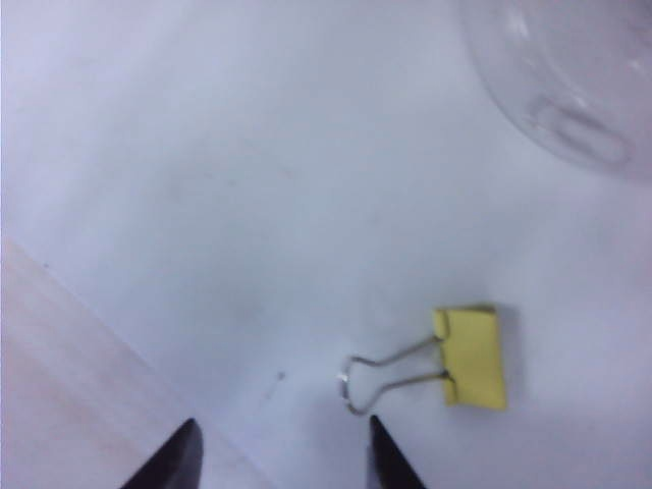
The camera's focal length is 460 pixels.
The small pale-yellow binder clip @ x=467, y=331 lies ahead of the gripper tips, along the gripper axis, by 32 mm.
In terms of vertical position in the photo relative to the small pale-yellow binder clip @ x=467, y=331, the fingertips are further down.
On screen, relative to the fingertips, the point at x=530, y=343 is higher.
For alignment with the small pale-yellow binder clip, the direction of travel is right.
